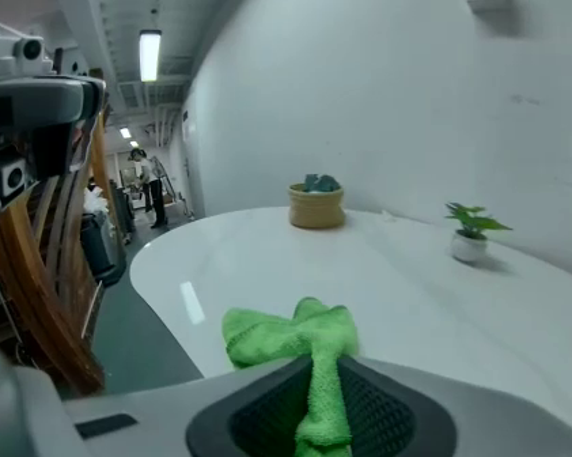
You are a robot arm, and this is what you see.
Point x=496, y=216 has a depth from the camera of 30.4 cm.
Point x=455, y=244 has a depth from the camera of 26.2 cm.
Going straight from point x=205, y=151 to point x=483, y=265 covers 255.7 cm.
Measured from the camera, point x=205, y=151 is 227.7 cm away.
